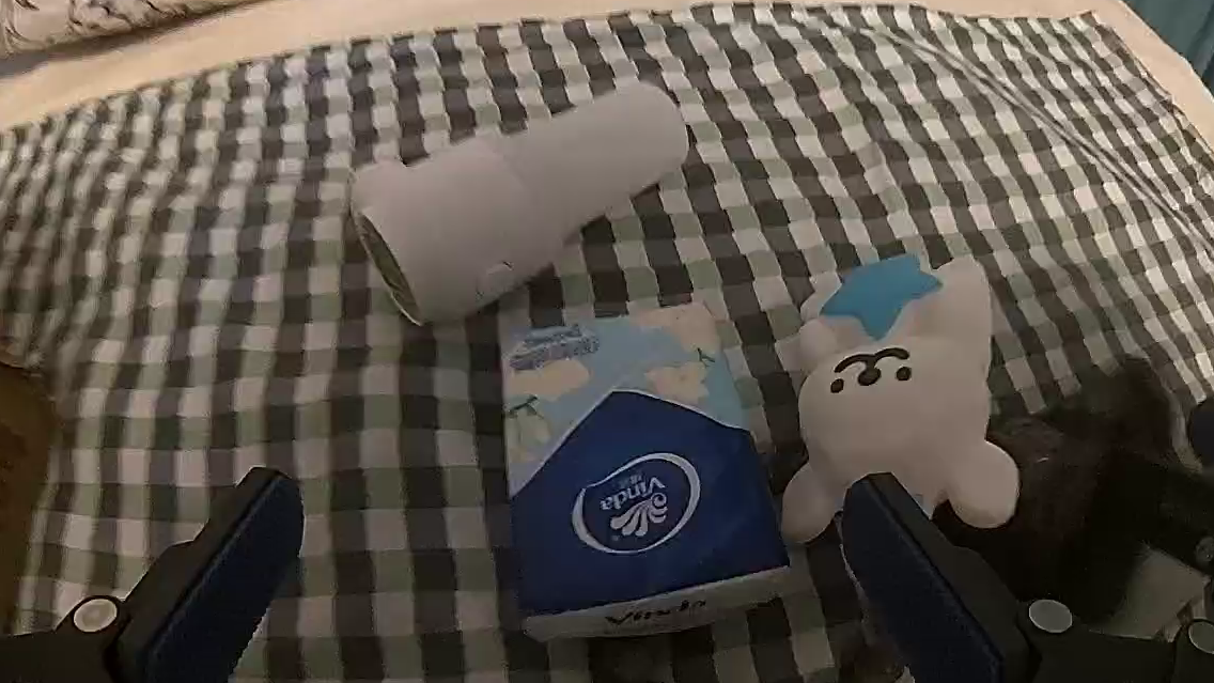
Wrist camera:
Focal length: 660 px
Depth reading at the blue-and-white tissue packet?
Approximately 120 millimeters.

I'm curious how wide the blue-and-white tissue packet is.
I'd say 51 millimeters.

